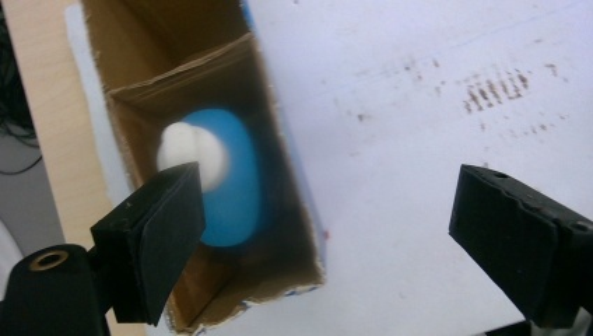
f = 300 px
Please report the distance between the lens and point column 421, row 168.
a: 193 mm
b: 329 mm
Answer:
b
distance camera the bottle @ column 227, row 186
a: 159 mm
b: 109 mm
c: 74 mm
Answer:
a
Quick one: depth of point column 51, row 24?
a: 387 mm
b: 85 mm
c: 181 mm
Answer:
a
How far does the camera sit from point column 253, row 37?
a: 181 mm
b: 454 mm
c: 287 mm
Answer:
a
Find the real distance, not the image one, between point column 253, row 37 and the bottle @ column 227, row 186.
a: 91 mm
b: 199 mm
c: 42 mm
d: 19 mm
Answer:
a
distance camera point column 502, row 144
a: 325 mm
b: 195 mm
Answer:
a
